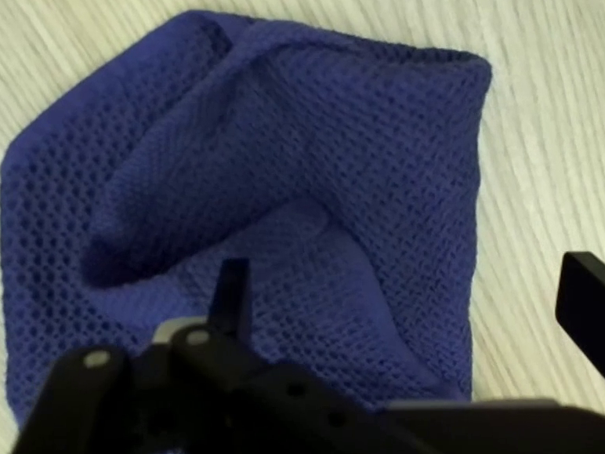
Estimate the distance between the camera and the pale wood table at pixel (x=583, y=32). -> 0.223 m
From the camera's point of view, is the blue waffle-weave cloth at pixel (x=371, y=118) or the point at (x=214, y=339) farther away? -> The blue waffle-weave cloth at pixel (x=371, y=118)
What depth would a depth sensor at the camera report for the point at (x=356, y=34)? -> 0.213 m
How long would a straight line from the pale wood table at pixel (x=583, y=32) to the point at (x=356, y=34) be? -> 0.090 m
